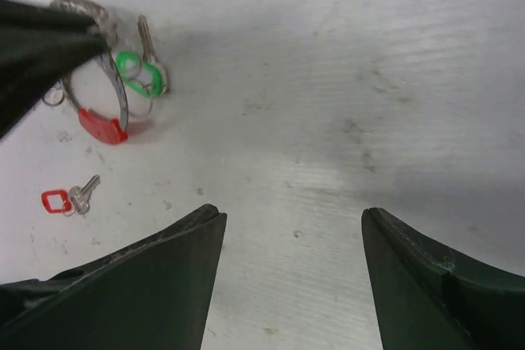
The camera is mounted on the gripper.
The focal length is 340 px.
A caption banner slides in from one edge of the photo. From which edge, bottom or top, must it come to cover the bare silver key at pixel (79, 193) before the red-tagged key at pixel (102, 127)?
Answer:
Bottom
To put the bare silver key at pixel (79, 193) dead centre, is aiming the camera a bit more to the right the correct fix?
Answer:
No
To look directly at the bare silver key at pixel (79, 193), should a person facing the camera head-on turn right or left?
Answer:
Right
